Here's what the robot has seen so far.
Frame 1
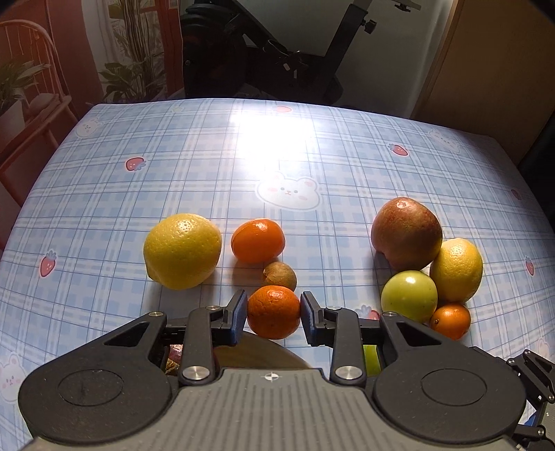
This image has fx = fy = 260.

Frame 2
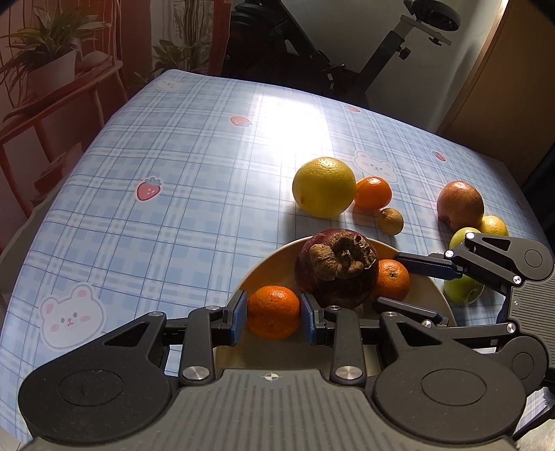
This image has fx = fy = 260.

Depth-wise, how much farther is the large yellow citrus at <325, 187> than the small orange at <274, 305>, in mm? 66
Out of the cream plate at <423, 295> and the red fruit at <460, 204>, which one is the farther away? red fruit
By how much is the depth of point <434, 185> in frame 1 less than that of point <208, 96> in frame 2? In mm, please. 58
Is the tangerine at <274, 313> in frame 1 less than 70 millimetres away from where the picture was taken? No
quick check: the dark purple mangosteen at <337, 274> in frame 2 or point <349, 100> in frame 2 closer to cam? dark purple mangosteen at <337, 274> in frame 2
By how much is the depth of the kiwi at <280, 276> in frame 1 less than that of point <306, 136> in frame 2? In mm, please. 134
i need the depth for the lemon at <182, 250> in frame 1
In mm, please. 166
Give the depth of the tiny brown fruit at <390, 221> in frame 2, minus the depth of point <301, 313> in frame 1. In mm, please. 97
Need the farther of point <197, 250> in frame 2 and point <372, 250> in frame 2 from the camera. point <197, 250> in frame 2
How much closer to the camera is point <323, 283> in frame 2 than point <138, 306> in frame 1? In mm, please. 34
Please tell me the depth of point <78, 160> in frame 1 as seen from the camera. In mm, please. 279
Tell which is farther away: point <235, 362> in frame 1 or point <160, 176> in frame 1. point <160, 176> in frame 1
